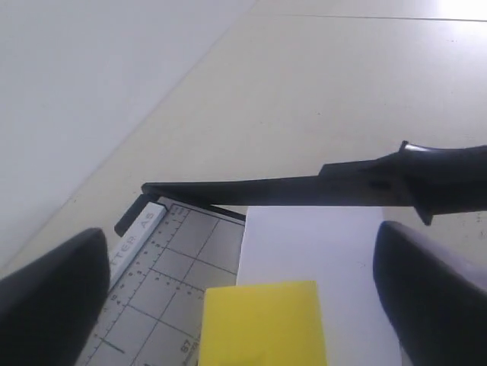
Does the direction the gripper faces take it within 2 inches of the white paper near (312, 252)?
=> no
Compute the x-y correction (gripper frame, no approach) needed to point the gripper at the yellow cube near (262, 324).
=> right: 0.4 inches / down: 2.7 inches
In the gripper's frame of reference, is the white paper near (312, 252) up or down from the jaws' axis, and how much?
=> down: 3.3 inches
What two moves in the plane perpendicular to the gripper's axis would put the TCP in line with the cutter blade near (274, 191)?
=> right: 0.8 inches / down: 1.5 inches
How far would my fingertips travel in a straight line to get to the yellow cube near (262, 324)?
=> 3.4 inches
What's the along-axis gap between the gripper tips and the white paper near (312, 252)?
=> 5.3 inches
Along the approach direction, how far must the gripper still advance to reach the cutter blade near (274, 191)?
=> 5.5 inches
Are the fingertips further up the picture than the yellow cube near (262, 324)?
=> yes
